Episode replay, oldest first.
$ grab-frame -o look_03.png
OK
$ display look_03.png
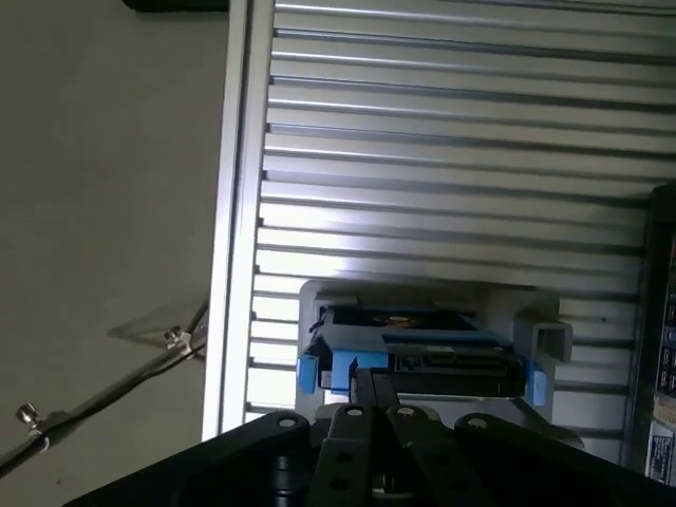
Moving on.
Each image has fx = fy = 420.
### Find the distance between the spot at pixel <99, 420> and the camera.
Around 119.7cm.

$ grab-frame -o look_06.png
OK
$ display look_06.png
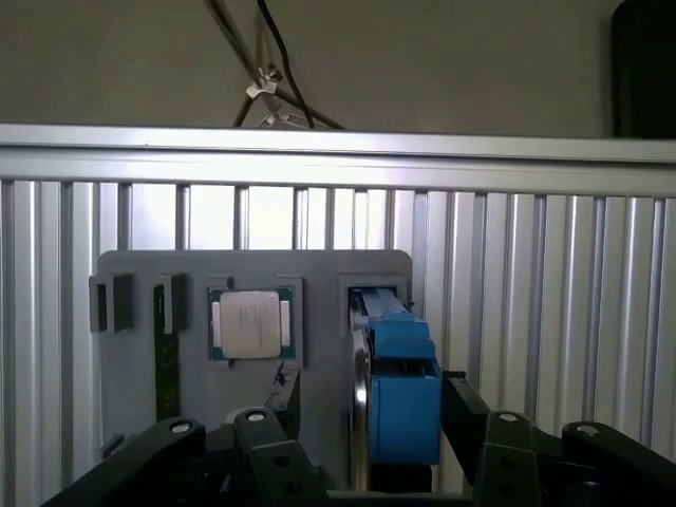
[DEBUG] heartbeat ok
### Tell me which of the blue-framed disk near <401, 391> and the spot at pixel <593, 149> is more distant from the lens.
The spot at pixel <593, 149>.

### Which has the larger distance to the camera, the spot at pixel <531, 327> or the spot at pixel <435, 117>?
The spot at pixel <435, 117>.

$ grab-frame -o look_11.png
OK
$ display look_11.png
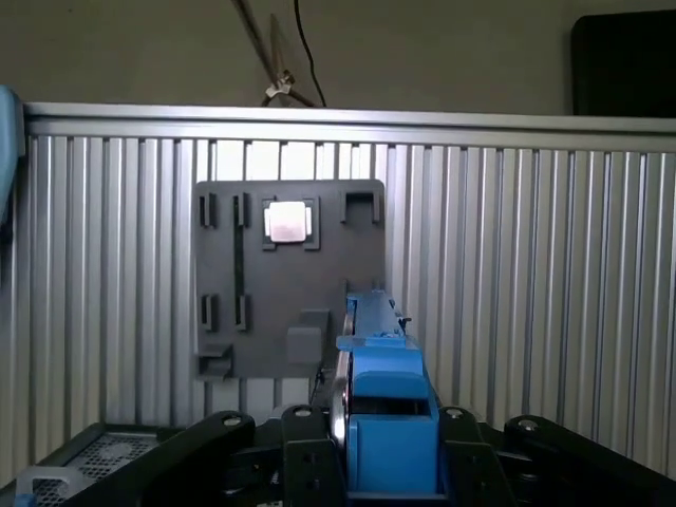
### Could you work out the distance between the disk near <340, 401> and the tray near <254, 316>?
Around 35.1cm.

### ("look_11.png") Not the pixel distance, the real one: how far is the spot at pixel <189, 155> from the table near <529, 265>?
Around 39.6cm.

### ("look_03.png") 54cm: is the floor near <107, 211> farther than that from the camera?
Yes.

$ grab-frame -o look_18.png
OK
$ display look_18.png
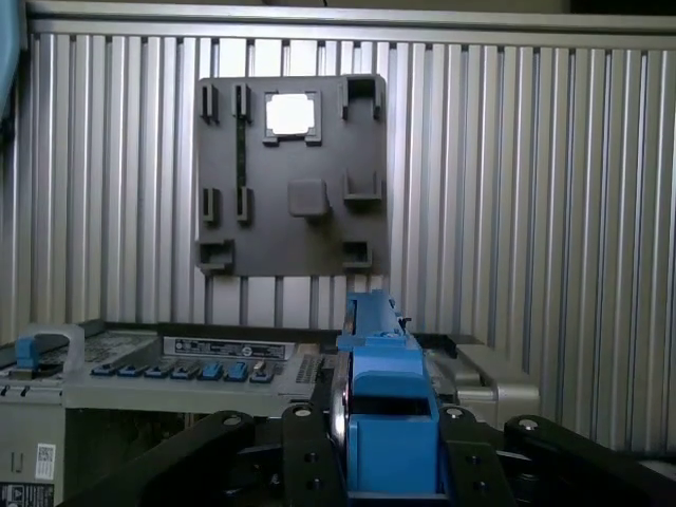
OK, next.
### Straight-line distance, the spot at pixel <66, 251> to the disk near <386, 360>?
Around 47.1cm.

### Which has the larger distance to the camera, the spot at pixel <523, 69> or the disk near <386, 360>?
The spot at pixel <523, 69>.

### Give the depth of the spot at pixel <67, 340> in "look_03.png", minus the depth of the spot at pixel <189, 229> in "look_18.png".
73.2cm.

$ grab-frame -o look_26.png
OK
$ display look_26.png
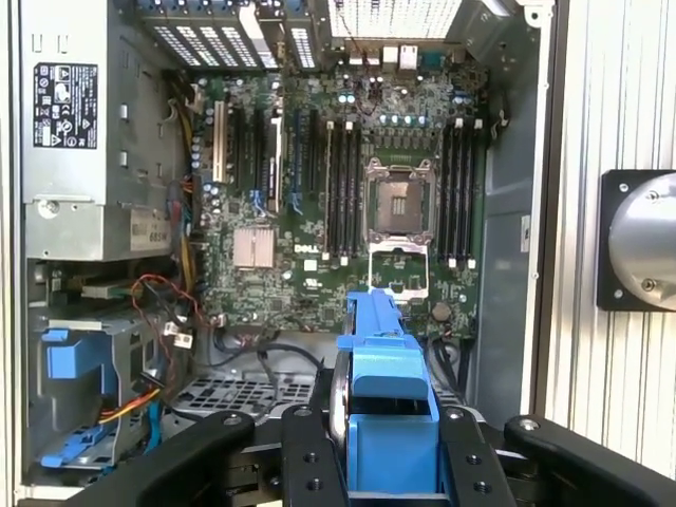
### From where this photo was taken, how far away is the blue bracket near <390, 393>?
Around 10.8cm.

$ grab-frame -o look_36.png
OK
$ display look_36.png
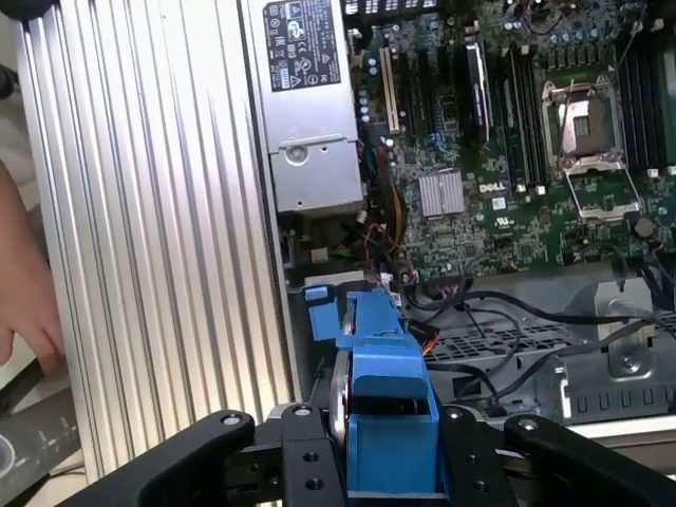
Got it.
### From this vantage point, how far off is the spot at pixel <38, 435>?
Around 48.8cm.

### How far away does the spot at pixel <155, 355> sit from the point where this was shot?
Around 50.1cm.

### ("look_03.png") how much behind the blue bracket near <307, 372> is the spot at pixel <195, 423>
Around 99.0cm.

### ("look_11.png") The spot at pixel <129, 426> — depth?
Around 46.2cm.

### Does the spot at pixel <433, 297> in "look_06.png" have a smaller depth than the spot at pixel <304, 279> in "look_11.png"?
Yes.

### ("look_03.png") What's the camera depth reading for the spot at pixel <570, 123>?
Around 34.4cm.

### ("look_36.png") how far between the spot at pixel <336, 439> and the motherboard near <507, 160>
Around 41.6cm.

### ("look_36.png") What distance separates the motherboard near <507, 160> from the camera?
Around 44.7cm.

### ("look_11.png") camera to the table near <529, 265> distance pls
Around 46.2cm.

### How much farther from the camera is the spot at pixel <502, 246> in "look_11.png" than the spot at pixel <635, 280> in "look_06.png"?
18.0cm.

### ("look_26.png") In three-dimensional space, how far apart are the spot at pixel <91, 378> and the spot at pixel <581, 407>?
Around 54.6cm.

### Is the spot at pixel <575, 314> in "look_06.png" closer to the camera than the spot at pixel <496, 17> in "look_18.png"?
Yes.

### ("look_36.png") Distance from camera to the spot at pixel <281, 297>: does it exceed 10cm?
Yes.

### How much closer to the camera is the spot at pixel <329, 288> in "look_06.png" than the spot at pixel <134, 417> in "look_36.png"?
23.0cm.

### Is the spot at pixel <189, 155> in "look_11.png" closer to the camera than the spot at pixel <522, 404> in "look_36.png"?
No.

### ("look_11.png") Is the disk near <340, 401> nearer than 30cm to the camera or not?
Yes.

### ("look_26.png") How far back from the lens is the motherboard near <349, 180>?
Around 46.1cm.

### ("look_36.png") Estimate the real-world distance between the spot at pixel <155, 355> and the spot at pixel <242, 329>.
Around 11.1cm.

